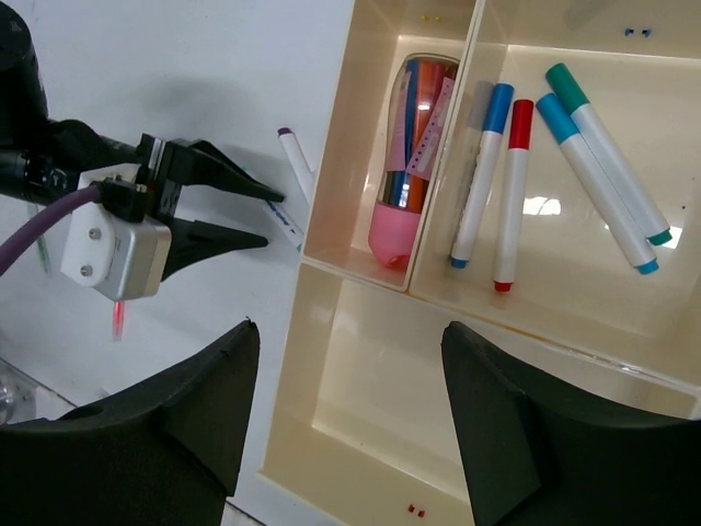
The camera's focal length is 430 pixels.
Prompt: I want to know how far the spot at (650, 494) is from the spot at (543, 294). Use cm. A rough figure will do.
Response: 25 centimetres

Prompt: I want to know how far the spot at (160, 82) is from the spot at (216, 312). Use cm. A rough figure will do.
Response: 23 centimetres

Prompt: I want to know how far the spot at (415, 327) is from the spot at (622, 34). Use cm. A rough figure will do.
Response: 22 centimetres

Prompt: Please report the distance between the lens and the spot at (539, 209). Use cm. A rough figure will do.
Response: Approximately 27 centimetres.

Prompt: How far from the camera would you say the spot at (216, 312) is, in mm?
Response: It's 423 millimetres away.

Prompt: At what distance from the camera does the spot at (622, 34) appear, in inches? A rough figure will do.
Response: Approximately 9 inches.

